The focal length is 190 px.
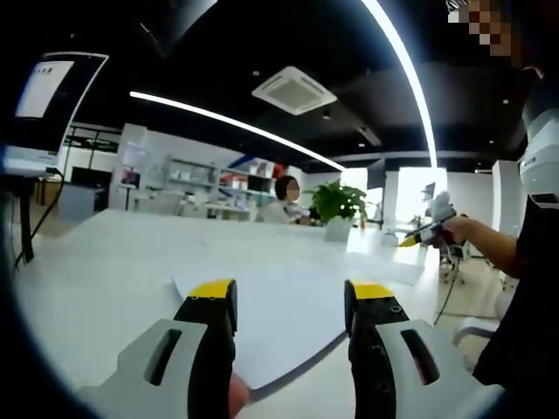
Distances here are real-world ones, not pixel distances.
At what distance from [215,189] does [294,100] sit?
11.749 ft

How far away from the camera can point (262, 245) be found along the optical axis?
2.061ft

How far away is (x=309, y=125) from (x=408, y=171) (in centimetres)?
355.5

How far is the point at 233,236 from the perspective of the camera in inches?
27.43

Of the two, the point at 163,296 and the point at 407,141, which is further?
the point at 407,141

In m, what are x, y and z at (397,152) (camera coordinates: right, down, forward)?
(3.147, -1.499, 4.517)

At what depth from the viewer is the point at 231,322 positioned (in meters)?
0.081

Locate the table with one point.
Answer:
(105,262)

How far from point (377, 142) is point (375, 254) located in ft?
14.563

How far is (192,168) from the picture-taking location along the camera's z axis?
4.761m

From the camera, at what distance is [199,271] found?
298 mm

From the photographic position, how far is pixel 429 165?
4.373 meters

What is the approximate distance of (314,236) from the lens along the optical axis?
3.460 feet

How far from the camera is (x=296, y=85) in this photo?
6.888ft

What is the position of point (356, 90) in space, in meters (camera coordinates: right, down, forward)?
(1.061, -1.775, 2.344)

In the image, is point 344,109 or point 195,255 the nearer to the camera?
point 195,255

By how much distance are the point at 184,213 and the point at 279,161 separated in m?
4.365

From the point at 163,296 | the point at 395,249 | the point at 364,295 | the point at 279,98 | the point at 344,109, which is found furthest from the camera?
the point at 344,109
